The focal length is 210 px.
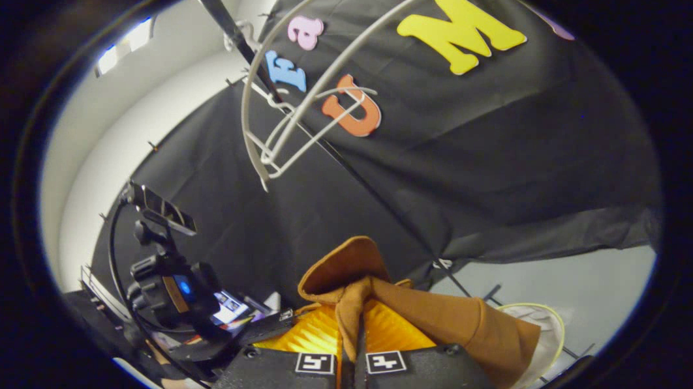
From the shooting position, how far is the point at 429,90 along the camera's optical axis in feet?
1.893

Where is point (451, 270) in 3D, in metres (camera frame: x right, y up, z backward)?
(0.594, -0.471, -0.996)

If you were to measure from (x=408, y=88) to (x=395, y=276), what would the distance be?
1192mm

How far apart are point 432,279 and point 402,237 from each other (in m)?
0.399

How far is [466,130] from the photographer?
59.5 cm

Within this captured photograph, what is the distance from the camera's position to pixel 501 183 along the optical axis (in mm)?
628

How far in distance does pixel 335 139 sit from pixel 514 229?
976mm

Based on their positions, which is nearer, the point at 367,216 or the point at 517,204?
the point at 517,204

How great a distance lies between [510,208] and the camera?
66.7 cm

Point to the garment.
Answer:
(453, 318)

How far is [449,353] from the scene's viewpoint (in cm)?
5.3

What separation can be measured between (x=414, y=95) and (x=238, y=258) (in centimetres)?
134.2

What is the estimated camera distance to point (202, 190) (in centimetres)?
108.4

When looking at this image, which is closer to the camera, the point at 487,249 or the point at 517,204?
the point at 517,204

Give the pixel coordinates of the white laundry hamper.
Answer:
[549,338]

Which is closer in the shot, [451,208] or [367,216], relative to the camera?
[451,208]

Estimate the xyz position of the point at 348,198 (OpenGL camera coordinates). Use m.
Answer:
(0.009, -0.023, -1.088)

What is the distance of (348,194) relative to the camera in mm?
1083

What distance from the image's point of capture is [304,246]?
4.074 feet
